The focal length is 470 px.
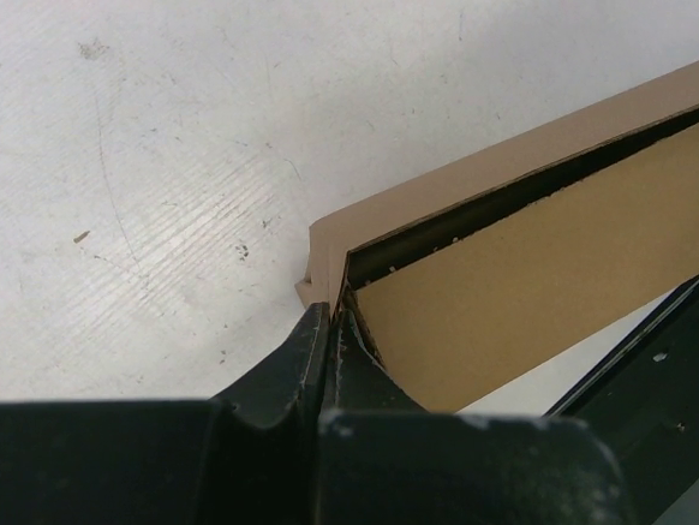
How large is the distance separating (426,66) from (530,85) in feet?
0.294

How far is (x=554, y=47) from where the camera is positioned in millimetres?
389

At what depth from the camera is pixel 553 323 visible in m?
0.208

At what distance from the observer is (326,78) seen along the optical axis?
354mm

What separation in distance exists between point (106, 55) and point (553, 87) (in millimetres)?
344

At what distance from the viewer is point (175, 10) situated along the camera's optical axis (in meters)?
0.332

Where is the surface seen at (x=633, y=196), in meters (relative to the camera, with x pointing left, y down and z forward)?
(-0.127, -0.030, 0.210)

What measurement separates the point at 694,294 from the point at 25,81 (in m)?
0.564

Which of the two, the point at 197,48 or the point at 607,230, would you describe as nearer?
the point at 607,230

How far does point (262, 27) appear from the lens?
1.126 ft

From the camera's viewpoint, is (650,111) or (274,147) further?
(274,147)

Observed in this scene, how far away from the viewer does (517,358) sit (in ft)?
0.673

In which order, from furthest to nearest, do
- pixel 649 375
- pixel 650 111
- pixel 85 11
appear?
pixel 649 375 → pixel 85 11 → pixel 650 111

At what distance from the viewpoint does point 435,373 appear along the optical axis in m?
0.196

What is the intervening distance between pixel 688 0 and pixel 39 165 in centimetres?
54.3

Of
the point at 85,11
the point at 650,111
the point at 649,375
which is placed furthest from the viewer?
the point at 649,375

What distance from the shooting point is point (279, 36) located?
34.6 centimetres

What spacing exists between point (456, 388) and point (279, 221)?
199 millimetres

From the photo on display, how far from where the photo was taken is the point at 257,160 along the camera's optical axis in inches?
13.64

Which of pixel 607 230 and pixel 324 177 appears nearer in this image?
pixel 607 230

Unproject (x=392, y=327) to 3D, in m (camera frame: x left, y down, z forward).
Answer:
(-0.017, 0.026, 0.188)

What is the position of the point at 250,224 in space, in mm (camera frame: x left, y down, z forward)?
(73, -28, 347)

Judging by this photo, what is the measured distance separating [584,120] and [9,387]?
0.385m
